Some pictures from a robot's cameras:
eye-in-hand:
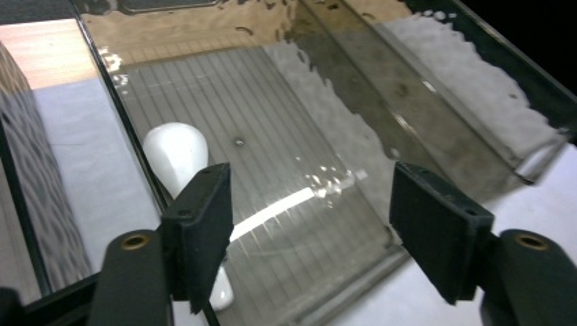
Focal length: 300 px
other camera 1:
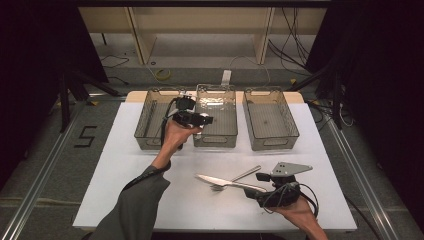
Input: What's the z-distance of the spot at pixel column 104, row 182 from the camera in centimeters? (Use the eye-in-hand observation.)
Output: 19.4
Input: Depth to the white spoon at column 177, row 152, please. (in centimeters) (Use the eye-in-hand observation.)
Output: 19.7
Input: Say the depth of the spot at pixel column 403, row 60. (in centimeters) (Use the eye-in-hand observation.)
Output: 23.2
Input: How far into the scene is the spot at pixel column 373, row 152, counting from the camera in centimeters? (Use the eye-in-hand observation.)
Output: 22.3
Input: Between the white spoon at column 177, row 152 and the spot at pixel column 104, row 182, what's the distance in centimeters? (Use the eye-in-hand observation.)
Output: 5.2
